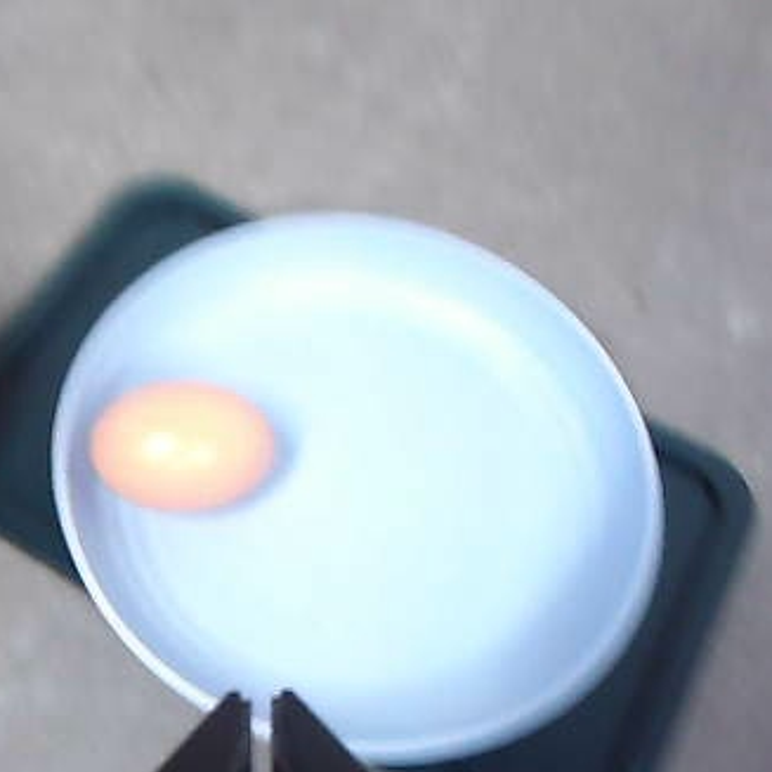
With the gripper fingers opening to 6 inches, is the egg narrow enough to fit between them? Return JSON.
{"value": true}
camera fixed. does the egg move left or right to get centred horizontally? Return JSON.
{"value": "right"}
